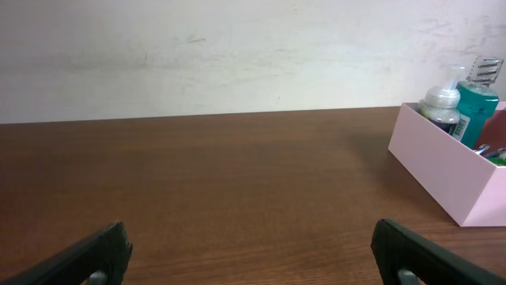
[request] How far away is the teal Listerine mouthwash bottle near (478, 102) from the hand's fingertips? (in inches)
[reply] The fingertips are 16.6 in from the teal Listerine mouthwash bottle near (478, 102).
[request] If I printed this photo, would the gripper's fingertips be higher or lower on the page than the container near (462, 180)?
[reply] In the photo, the gripper's fingertips appear lower than the container near (462, 180).
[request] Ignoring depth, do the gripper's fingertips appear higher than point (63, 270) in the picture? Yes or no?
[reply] Yes.
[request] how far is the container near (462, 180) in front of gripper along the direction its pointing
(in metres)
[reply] The container near (462, 180) is 0.191 m ahead.
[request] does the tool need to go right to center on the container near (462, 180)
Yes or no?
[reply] yes
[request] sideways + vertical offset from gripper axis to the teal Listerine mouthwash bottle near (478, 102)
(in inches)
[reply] The alignment correction needed for the teal Listerine mouthwash bottle near (478, 102) in the gripper's frame is 12.4 in to the right and 1.3 in down.
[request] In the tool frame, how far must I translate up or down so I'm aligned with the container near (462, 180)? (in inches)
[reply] The gripper's vertical error to the container near (462, 180), expressed in its own frame, is 4.2 in down.
